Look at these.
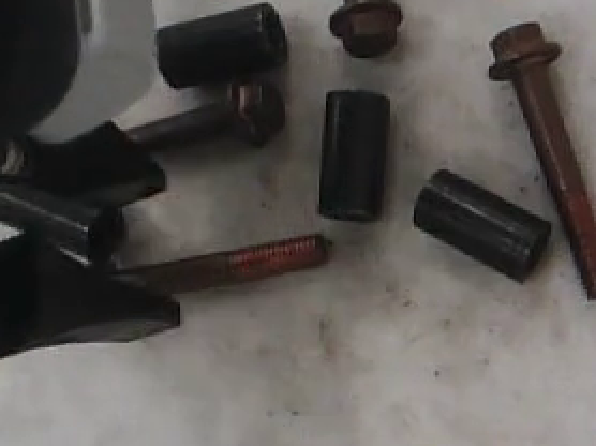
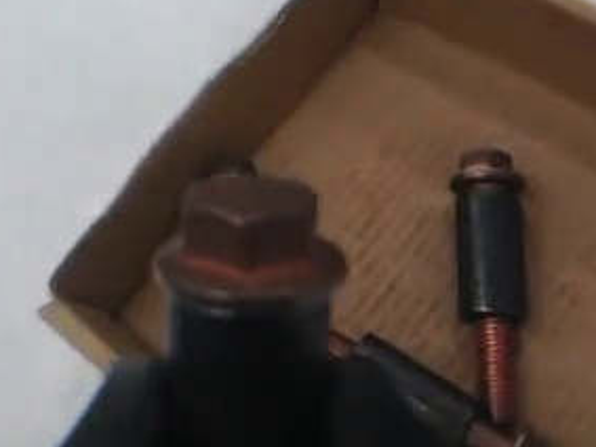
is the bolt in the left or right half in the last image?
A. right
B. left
A
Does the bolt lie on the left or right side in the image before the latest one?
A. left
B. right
B
